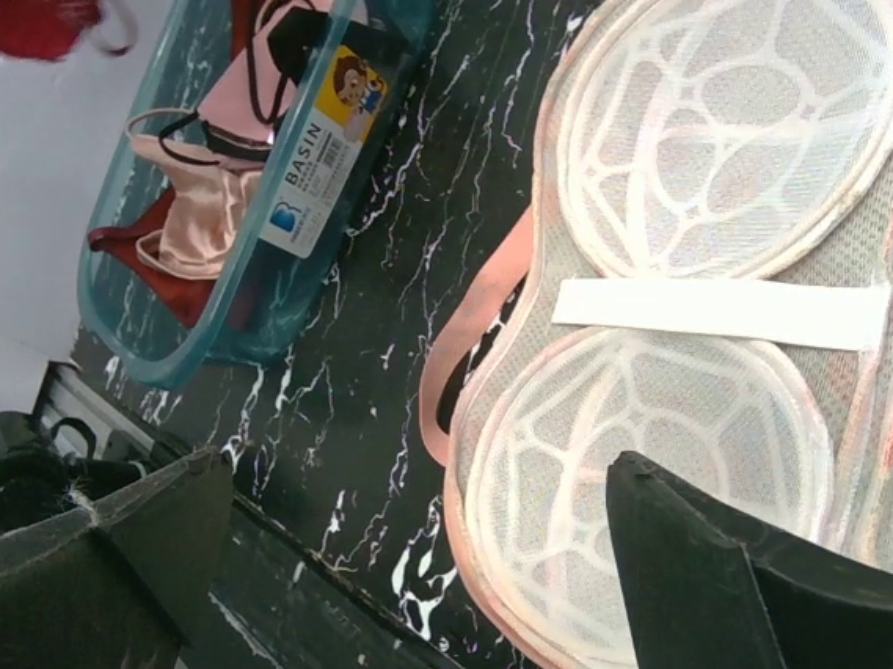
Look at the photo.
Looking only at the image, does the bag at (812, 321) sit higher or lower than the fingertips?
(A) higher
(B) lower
A
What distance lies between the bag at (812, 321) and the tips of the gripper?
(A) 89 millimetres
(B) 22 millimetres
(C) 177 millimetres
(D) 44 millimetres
C
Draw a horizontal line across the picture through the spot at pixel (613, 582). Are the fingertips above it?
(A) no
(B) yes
B
